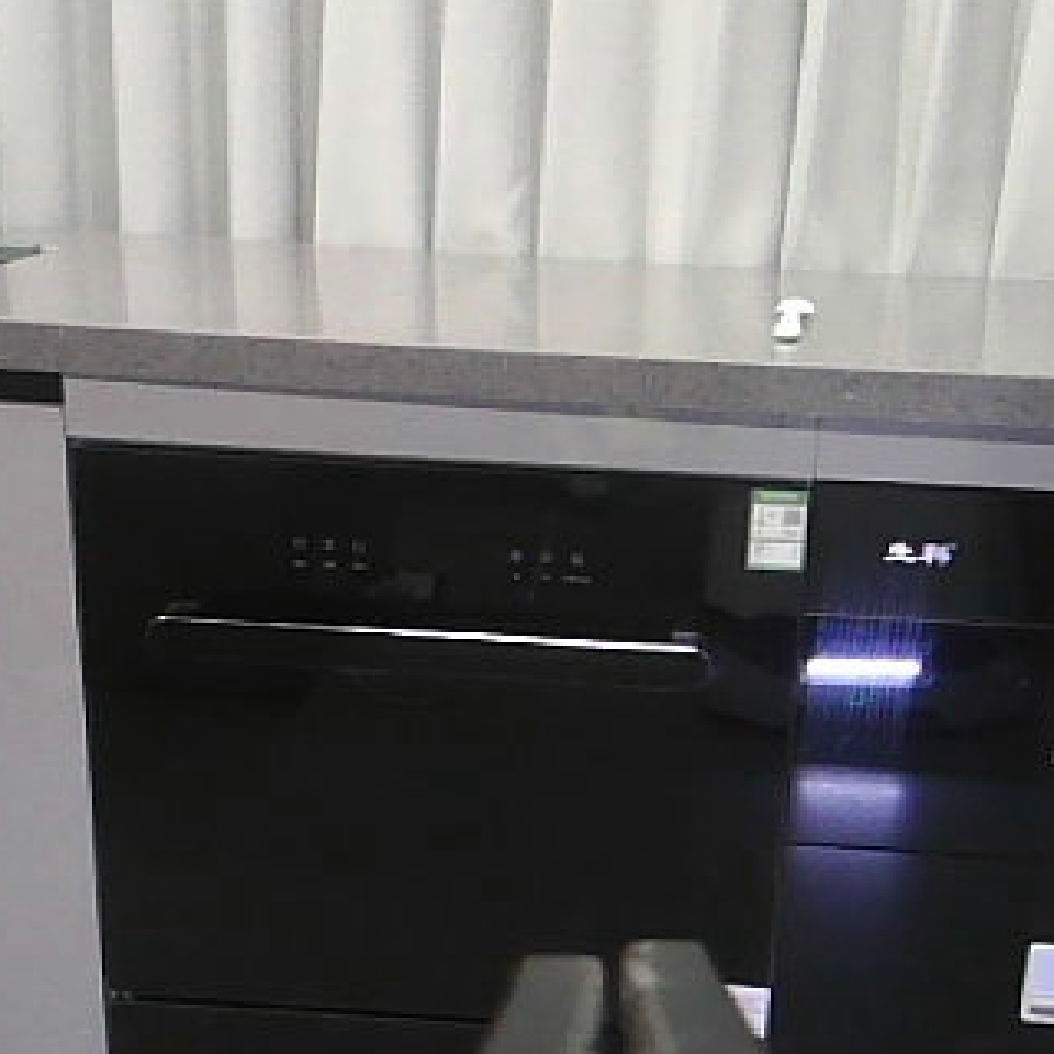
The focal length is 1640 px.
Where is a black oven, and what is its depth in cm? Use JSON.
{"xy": [436, 719], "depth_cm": 133.6}
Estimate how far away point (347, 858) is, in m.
1.387
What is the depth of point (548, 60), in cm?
176.1
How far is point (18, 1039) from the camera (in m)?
1.474
